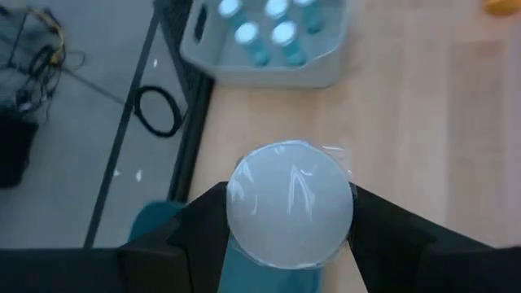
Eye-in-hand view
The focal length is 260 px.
> Tell me the width of the white cap at (290, 213) in the real world.
4 centimeters
> What distance is the white cap at (290, 213) from the camera at?
9 centimeters
